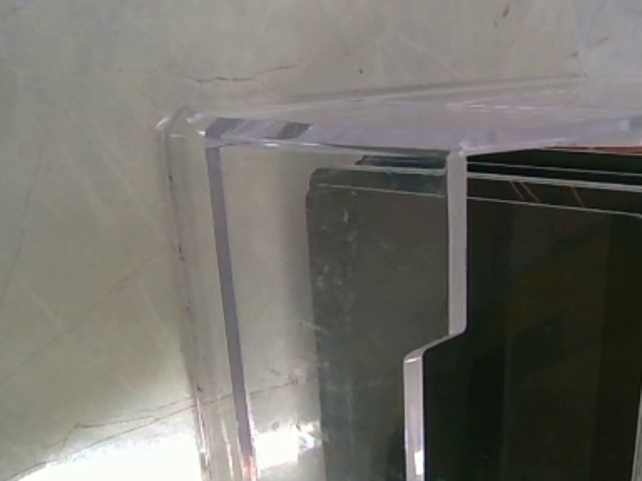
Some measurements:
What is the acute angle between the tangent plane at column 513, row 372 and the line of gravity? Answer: 18°
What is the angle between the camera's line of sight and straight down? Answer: 33°
